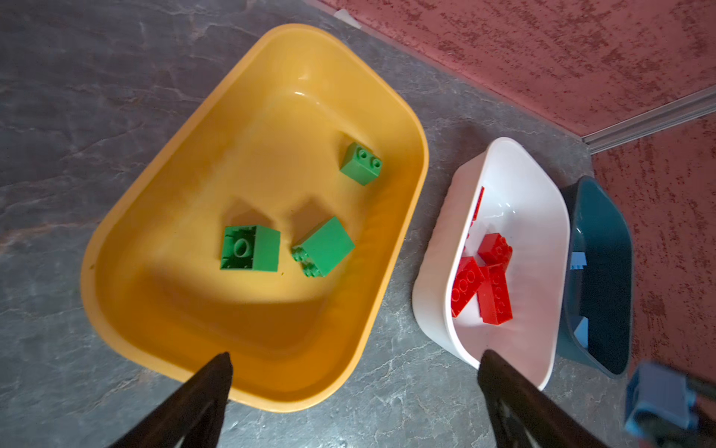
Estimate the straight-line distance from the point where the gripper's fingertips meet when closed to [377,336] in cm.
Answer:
17.1

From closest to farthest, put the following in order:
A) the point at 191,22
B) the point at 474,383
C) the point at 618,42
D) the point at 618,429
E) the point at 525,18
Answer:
the point at 191,22, the point at 474,383, the point at 525,18, the point at 618,42, the point at 618,429

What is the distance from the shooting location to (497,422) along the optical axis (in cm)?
8.4

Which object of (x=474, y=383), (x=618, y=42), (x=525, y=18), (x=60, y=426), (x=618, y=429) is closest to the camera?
(x=60, y=426)

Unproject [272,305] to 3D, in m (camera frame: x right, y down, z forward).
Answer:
(-0.069, 0.066, 0.211)

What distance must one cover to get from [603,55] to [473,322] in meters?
0.419

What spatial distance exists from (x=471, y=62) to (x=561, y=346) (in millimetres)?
399

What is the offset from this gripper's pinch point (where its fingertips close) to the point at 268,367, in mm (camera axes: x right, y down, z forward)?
(-62, 47, 87)

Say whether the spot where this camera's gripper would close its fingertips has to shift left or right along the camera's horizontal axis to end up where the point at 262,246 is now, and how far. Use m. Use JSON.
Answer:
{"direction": "left", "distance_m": 0.069}

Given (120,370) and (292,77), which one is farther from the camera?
(292,77)

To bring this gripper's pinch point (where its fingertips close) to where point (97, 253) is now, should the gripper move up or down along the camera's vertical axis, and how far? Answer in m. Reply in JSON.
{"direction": "up", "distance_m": 0.037}

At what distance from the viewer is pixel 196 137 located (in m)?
0.159

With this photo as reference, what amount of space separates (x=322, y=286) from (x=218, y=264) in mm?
88

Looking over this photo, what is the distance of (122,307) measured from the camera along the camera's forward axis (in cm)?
13.4

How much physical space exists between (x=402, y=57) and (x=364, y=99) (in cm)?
14.8

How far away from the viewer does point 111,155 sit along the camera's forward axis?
0.604 feet

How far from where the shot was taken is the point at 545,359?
0.267m

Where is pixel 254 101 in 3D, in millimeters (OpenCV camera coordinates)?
(-86, -97, 216)

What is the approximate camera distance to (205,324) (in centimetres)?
18.6

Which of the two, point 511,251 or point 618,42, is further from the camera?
point 618,42

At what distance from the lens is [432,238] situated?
294mm

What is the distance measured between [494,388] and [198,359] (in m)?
0.154

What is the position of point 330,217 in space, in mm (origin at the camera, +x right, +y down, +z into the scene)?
(-24, -4, 248)

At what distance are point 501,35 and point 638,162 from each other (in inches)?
17.72

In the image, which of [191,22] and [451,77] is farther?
[451,77]

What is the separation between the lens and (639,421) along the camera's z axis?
0.154 m

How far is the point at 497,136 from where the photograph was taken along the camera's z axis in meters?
0.403
